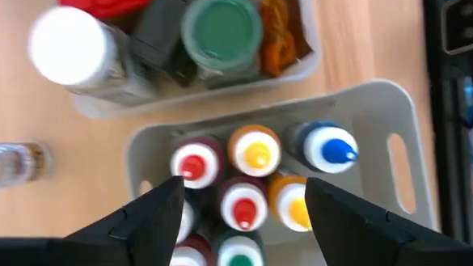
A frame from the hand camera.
How far do the arm's fingertips sit from the green-capped jar at <221, 27>, in inches? Number only. 3.6
